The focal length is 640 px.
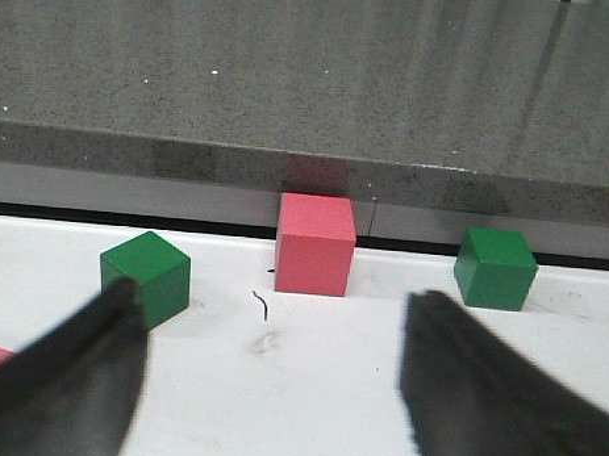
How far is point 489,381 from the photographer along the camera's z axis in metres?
0.091

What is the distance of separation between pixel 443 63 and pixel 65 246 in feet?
1.557

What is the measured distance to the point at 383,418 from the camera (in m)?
0.450

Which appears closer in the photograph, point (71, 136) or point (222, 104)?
point (71, 136)

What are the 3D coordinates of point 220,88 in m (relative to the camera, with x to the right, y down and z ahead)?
(-0.083, -0.137, 0.625)

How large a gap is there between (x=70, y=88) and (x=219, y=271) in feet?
0.721

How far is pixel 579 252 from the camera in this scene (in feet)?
2.007

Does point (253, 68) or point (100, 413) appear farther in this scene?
point (253, 68)

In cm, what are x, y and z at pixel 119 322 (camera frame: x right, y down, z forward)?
(-2.8, 1.4, 9.8)

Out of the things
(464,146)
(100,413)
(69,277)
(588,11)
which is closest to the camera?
(100,413)

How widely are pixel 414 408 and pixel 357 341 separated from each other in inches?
15.64

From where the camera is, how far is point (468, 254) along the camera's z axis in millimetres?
553

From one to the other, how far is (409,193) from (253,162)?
14.0 cm

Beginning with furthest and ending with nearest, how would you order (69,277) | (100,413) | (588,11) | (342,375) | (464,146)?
(588,11) > (464,146) > (69,277) > (342,375) > (100,413)

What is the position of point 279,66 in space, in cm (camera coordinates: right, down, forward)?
(-2.7, -17.6, 69.1)

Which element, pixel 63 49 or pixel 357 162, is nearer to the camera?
pixel 357 162

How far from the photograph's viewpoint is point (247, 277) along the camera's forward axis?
549 mm

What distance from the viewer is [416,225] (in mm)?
590

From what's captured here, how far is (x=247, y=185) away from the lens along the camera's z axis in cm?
56.3

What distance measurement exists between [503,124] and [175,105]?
0.320 metres

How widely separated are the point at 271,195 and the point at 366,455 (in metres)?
0.236

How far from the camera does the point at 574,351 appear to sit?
1.729ft

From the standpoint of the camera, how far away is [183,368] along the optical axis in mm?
461
